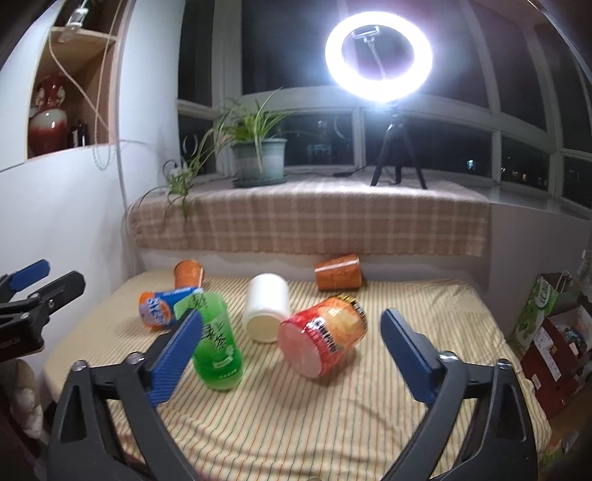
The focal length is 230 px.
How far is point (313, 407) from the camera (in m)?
0.209
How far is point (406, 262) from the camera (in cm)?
43.4
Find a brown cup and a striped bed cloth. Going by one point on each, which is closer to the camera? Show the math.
Brown cup: pixel (342, 273), depth ≈ 40.9 cm
Striped bed cloth: pixel (344, 424), depth ≈ 18.3 cm
Comparison: 18.3 < 40.9
Closer to the camera: striped bed cloth
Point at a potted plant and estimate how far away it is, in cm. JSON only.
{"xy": [243, 127], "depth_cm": 49.5}
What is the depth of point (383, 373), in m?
0.242
